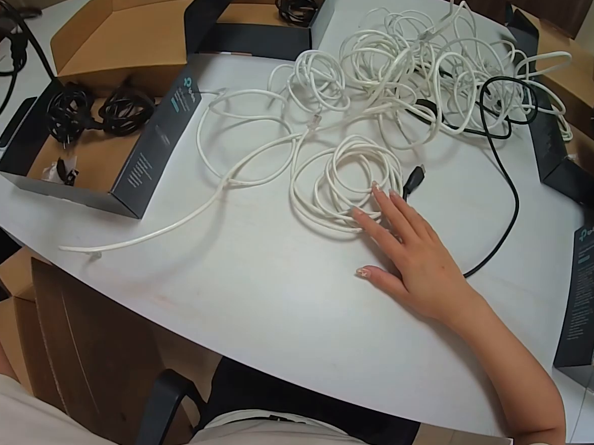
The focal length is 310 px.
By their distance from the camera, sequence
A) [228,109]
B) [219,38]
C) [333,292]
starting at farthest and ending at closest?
[219,38]
[228,109]
[333,292]

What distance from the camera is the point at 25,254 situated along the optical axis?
54.7cm

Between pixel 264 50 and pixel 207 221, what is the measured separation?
1.297 feet

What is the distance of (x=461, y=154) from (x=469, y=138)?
0.041 m

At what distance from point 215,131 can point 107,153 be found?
19.3cm

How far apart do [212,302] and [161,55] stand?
0.403 meters

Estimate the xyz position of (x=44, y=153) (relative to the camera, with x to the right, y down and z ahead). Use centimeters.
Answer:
(-47.1, -14.6, 43.1)

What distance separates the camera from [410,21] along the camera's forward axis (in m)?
0.462

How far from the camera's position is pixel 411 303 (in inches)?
12.22

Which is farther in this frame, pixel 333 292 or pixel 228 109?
pixel 228 109

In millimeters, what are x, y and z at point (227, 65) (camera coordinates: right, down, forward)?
(-116, -289, 498)

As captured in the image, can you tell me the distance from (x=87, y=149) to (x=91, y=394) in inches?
20.78

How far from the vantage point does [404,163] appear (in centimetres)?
40.9

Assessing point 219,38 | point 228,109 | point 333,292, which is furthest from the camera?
point 219,38

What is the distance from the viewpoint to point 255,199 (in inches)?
15.20

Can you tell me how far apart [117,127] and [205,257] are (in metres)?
0.296

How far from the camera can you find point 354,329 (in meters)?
0.311

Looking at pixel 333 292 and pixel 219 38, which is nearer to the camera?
pixel 333 292

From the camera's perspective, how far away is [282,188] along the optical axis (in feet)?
1.279

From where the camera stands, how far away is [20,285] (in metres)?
0.561

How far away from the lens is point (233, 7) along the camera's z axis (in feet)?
1.803

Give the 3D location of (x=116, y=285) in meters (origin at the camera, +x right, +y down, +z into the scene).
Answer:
(-0.225, 0.078, 0.334)
